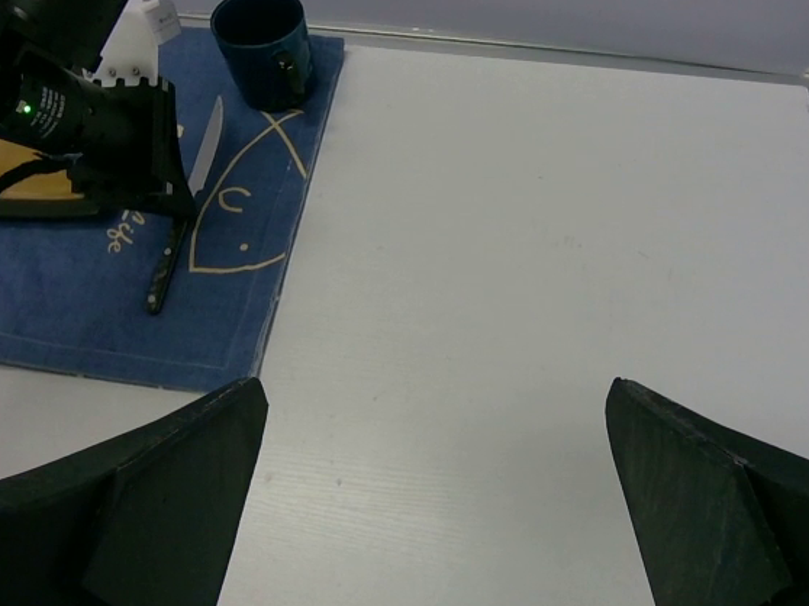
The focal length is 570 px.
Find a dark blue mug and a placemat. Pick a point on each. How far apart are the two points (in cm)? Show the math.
Dark blue mug: at (257, 25), depth ≈ 56.9 cm
Placemat: at (57, 286), depth ≈ 49.1 cm
Difference in the image plane ≈ 30.5 cm
Depth difference = 56.9 - 49.1 = 7.8 cm
Total distance = √(difference in the image plane² + depth difference²) = √(30.5² + 7.8²) = 31.5 cm
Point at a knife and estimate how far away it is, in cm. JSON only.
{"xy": [164, 271], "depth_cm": 48.8}
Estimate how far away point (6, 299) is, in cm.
48.5
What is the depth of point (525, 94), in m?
0.596
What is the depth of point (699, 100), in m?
0.588
